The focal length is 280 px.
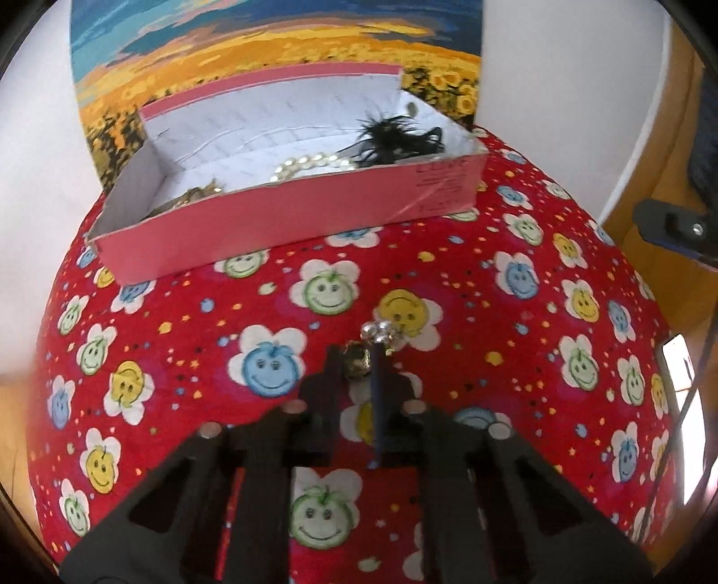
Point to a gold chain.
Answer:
[197, 197]

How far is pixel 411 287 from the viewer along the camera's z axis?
15.3 cm

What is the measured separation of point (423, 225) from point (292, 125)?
18.6cm

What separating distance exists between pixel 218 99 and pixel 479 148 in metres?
0.240

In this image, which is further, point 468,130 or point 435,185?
point 468,130

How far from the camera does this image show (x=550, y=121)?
0.373 m

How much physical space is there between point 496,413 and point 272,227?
15.6 centimetres

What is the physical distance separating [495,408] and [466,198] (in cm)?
14.6

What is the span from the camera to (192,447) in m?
0.057

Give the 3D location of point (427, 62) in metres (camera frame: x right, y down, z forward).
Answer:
(0.085, -0.262, 0.236)

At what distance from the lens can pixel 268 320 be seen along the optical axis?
0.449ft

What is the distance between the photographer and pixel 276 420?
7.2 centimetres

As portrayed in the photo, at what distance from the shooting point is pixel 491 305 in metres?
0.147

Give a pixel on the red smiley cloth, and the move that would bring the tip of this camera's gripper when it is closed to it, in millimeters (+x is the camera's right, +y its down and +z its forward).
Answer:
(179,337), offset (-96, -7, -3)

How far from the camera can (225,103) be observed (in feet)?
0.675

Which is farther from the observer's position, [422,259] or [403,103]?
[403,103]

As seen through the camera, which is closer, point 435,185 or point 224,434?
point 224,434

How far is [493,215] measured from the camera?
0.646 ft

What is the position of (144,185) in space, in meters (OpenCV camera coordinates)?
(-0.200, -0.095, 0.192)
